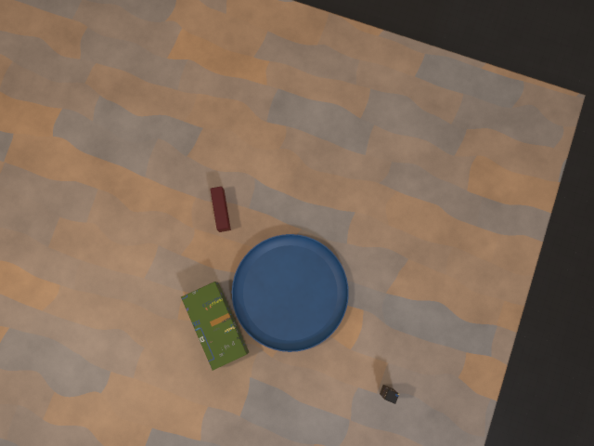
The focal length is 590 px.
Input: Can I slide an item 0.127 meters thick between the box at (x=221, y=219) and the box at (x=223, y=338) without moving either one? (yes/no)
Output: No
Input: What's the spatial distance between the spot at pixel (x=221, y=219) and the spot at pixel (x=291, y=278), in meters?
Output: Approx. 0.128 meters
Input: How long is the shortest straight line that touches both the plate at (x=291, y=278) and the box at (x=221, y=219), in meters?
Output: Approx. 0.041 meters
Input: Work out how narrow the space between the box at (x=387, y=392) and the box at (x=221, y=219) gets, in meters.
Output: Approx. 0.300 meters
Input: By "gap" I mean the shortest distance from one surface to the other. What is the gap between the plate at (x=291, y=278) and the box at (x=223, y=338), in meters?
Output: Approx. 0.005 meters
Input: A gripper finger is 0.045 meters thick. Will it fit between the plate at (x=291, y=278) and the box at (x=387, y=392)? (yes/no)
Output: Yes
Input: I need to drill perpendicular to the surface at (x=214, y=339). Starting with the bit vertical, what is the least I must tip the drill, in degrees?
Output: Approx. 0 degrees
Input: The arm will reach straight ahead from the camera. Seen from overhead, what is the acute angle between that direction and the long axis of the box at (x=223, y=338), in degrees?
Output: Approx. 25 degrees
